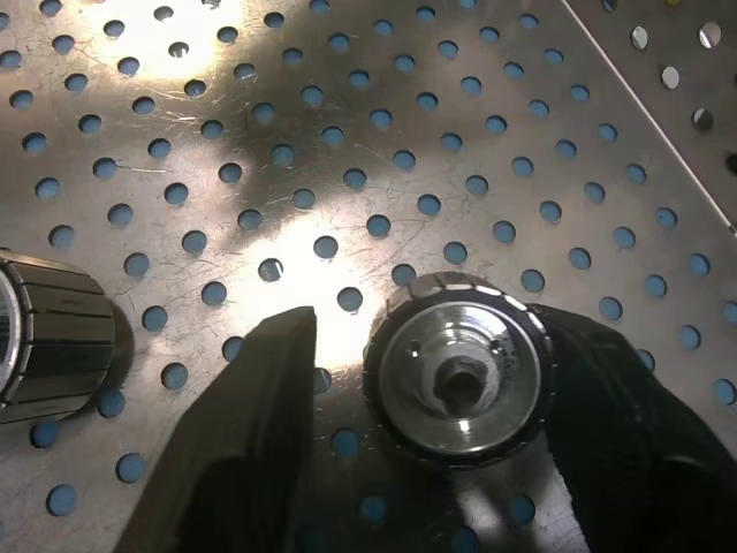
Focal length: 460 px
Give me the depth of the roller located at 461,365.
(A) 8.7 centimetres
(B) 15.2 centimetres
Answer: A
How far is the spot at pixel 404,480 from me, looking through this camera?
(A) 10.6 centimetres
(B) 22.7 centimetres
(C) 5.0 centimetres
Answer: A
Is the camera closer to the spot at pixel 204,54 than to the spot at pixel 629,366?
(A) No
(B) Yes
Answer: A
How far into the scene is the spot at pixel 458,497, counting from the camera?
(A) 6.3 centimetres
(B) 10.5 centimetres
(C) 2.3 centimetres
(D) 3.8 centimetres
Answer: B
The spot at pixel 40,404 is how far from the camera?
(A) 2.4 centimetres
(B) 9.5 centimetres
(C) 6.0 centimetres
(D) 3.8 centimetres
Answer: B
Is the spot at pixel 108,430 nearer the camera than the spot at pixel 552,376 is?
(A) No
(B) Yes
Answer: A
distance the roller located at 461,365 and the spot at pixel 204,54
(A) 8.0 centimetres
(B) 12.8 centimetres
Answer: B
